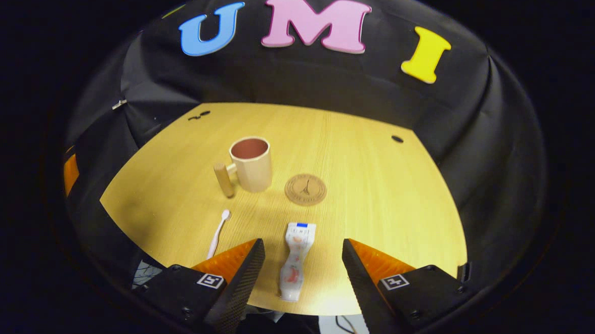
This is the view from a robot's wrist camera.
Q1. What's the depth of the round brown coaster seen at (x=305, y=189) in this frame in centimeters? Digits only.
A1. 33.9

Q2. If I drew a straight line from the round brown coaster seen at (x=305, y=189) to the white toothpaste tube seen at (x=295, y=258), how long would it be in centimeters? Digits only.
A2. 17.0

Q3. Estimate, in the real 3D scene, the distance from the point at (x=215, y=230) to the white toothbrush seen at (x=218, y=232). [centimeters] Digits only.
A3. 1.3

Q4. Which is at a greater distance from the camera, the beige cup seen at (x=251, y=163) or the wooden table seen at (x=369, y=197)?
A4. wooden table

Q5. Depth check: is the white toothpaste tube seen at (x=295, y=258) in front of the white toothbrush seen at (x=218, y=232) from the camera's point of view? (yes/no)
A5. yes

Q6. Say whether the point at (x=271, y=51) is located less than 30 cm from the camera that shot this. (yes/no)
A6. no

